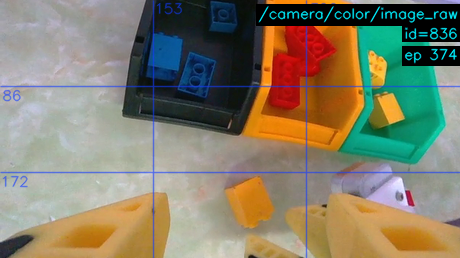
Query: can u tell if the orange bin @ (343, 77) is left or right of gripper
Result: right
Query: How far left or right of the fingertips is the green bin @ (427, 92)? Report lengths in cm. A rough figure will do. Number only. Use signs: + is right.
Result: +23
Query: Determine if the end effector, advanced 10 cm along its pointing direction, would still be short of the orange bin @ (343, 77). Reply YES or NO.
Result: YES
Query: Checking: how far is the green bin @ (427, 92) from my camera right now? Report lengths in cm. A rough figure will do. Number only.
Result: 38
